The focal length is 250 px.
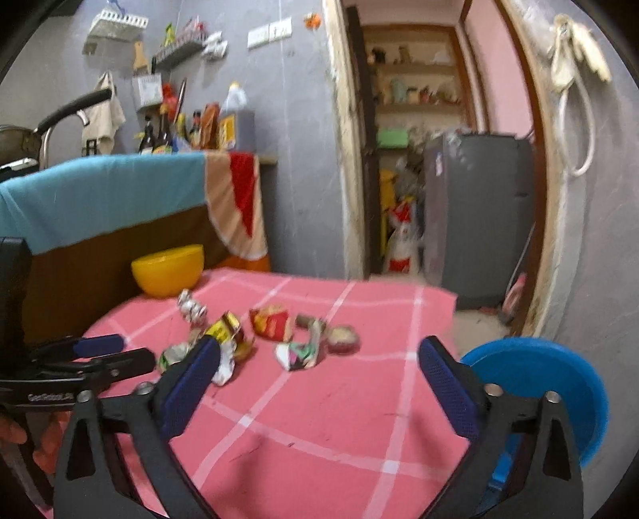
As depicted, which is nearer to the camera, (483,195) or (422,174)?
(483,195)

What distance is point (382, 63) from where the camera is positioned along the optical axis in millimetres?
1412

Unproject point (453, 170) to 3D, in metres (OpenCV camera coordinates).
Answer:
(0.580, -0.406, 0.869)

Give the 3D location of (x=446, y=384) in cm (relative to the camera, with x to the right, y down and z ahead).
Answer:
(4.9, 4.5, 7.6)

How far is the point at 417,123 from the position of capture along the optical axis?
160.2 centimetres

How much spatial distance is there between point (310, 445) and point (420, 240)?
5.341ft

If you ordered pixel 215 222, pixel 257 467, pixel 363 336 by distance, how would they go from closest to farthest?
1. pixel 257 467
2. pixel 363 336
3. pixel 215 222

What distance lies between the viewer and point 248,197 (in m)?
0.600

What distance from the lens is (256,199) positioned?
628 mm

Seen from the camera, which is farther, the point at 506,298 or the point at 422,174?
the point at 422,174

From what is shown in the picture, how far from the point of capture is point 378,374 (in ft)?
0.604

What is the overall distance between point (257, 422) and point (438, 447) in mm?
127

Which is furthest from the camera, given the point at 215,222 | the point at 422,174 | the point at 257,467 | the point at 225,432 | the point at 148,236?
the point at 422,174

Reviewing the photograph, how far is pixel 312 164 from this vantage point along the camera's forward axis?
2.313 ft

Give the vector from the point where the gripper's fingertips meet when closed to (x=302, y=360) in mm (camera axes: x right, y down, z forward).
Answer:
(-14, 52, 89)

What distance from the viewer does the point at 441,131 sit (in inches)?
60.66

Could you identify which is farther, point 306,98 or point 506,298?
point 506,298

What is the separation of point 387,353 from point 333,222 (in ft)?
1.927

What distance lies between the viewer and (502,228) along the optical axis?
2.892ft

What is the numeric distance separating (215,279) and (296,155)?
1.599 feet

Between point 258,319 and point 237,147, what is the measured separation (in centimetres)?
51.3

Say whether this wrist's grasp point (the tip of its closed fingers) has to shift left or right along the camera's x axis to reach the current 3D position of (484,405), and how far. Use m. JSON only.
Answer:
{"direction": "right", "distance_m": 0.053}

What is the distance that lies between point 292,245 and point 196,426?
704 millimetres

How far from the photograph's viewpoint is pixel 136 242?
0.345 metres

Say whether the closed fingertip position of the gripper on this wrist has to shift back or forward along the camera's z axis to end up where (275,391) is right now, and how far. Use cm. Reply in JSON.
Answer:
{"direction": "forward", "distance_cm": 5.3}

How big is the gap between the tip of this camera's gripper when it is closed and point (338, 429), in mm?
77

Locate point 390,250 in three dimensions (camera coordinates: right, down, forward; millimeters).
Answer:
(499, -106, 1616)
